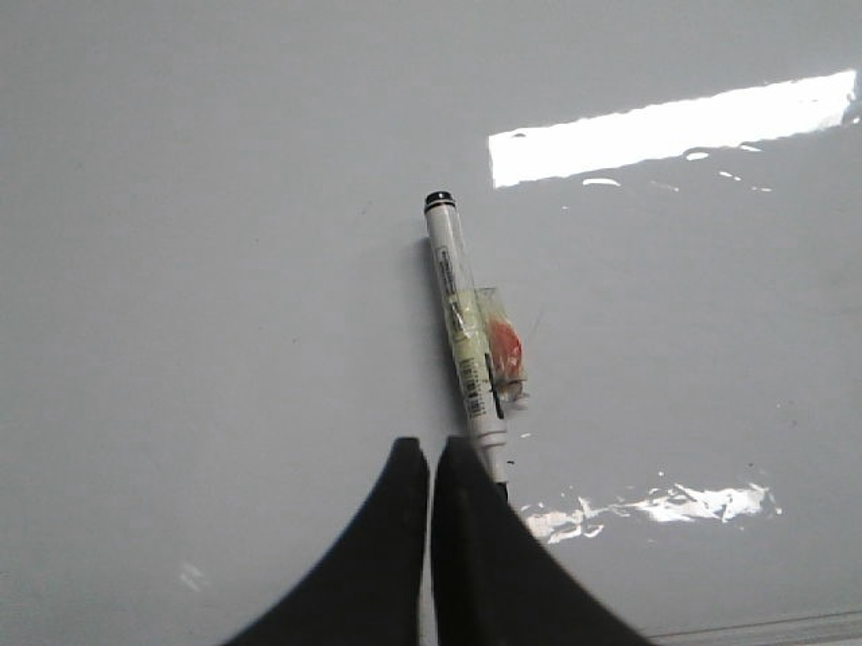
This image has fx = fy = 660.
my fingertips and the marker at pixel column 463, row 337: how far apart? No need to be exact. Around 16 cm
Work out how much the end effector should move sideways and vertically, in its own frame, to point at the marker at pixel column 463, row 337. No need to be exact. 2 cm right, 4 cm down
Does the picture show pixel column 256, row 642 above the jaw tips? No
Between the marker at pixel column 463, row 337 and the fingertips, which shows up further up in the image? The marker at pixel column 463, row 337
